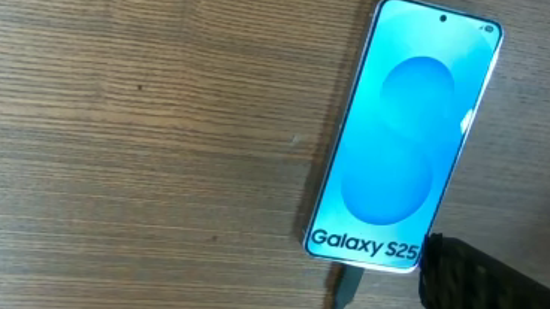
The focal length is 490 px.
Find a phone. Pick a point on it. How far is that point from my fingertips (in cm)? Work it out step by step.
Where the fingertips would meet: pixel (199, 261), depth ≈ 9.5 cm
Phone: pixel (431, 51), depth ≈ 24.4 cm
Ahead = object depth - fingertip depth = 24.4 - 9.5 = 14.9 cm
Right of the fingertips ≈ 11.5 cm
Down from the fingertips ≈ -5.3 cm
Straight-line distance = sqrt(ahead^2 + right^2 + down^2) = sqrt(14.9^2 + 11.5^2 + (-5.3)^2) = 19.6 cm
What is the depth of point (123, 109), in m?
0.242
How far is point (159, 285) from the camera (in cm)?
26.7
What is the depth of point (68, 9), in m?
0.229
